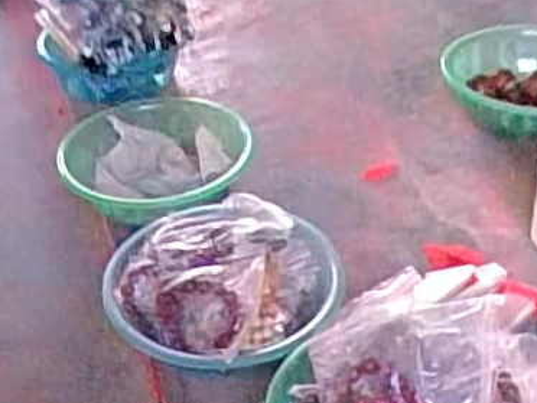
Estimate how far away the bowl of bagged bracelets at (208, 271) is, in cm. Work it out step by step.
Opposite edges: (101, 282), (344, 282)
True size ≈ 25.0 cm
Size in pixels = 344 − 101 = 243 px
Focal length ≈ 880 px
Distance = focal length × true size ÷ size in pixels = 880 × 25.0 ÷ 243 = 90.5 cm
